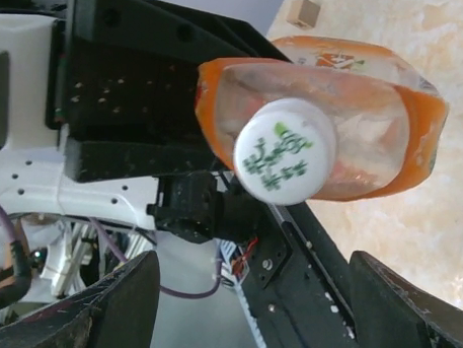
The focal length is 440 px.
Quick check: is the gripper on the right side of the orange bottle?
No.
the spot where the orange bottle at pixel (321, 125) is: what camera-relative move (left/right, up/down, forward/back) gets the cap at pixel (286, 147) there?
10 mm to the right, then 7 mm up, then 1 mm forward.
